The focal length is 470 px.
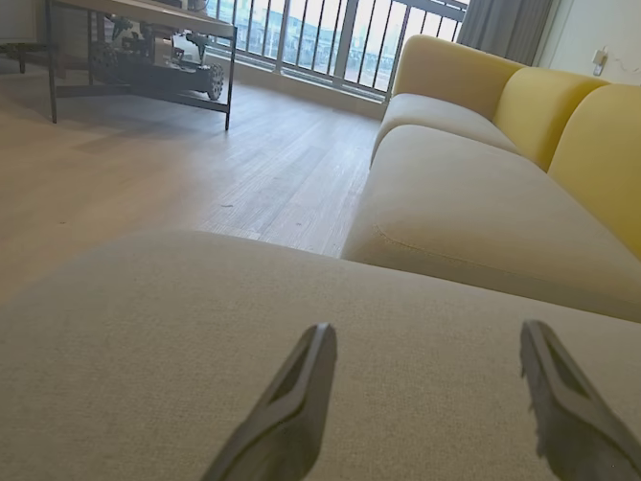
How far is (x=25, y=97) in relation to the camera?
89.30 inches

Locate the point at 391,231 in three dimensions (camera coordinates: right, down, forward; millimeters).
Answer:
(110, -15, 727)

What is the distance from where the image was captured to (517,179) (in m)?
1.154

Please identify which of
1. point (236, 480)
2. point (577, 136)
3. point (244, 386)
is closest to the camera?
point (236, 480)

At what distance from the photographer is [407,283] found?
48.3 cm

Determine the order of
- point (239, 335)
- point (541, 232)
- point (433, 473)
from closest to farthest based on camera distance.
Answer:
point (433, 473), point (239, 335), point (541, 232)

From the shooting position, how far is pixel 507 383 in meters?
0.329

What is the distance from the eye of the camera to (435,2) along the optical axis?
3694mm

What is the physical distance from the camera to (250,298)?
40.7 centimetres

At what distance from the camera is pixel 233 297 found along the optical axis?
404mm

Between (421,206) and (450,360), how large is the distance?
47.3cm

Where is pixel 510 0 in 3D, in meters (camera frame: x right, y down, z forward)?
(1.381, -1.772, 3.410)

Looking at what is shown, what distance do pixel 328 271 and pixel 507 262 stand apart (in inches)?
13.55

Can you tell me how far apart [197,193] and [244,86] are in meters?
2.282

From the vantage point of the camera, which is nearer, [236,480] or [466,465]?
[236,480]

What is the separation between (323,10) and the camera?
3911mm

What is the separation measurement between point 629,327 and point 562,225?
43.2 cm

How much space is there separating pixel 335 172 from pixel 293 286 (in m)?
1.831

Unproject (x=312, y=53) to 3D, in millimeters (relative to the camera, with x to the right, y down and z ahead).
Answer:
(-37, -1487, 4021)

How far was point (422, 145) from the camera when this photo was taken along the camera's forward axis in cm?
130.4

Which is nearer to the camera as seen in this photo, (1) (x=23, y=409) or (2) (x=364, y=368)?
(1) (x=23, y=409)

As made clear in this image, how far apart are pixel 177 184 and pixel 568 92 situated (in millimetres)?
1424

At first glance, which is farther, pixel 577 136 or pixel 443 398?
pixel 577 136
